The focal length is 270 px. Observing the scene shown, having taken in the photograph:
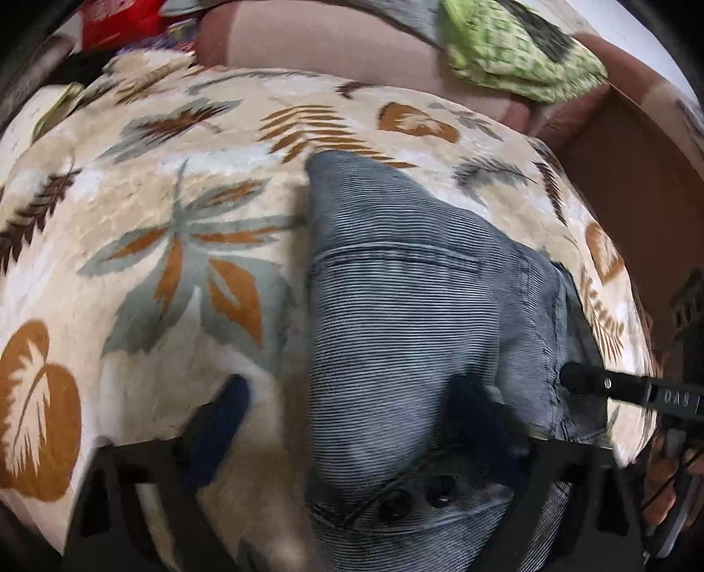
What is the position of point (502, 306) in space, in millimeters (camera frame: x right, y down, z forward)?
(70, 2, 112)

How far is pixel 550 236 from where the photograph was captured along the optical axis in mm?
234

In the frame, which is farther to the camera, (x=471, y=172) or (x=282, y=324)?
(x=471, y=172)

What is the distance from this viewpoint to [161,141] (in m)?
0.177

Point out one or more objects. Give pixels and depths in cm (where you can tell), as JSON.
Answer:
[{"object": "blanket", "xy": [167, 246], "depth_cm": 13.6}, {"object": "pants", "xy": [408, 317], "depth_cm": 9.7}, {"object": "cushion", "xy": [334, 39]}, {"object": "folded cloth", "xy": [519, 57]}]

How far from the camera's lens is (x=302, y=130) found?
229 millimetres

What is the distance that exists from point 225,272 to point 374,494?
13.2cm

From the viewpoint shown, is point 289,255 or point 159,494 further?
point 289,255

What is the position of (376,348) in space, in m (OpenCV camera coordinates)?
(0.009, 0.016, 0.092)

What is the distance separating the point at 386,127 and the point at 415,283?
0.871 feet

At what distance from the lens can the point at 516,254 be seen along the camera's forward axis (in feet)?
0.444

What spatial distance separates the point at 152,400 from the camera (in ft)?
0.321

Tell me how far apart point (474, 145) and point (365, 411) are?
1.328 ft

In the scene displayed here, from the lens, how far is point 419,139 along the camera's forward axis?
27.9cm

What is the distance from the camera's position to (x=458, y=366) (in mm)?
96

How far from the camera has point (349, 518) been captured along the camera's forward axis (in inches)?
2.84

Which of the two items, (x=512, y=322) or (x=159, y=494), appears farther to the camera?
(x=512, y=322)

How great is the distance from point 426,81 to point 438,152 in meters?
0.311
